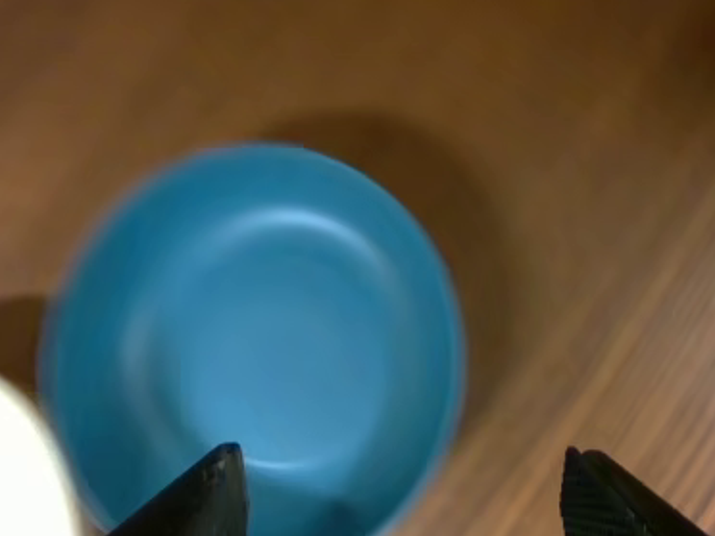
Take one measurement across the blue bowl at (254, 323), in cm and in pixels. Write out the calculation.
True size ≈ 20.5 cm
Edges: (63, 287), (455, 429)
Apparent size = sqrt((455 - 63)^2 + (429 - 287)^2) = 417 px
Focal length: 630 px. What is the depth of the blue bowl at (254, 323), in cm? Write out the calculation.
Depth = focal length * true size / apparent size = 630 * 20.5 / 417 = 31.0 cm
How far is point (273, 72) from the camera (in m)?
0.37
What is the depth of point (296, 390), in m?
0.33
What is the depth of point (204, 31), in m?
0.38
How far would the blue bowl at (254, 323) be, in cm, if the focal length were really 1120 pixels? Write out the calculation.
Depth = focal length * true size / apparent size = 1120 * 20.5 / 417 = 55.1 cm
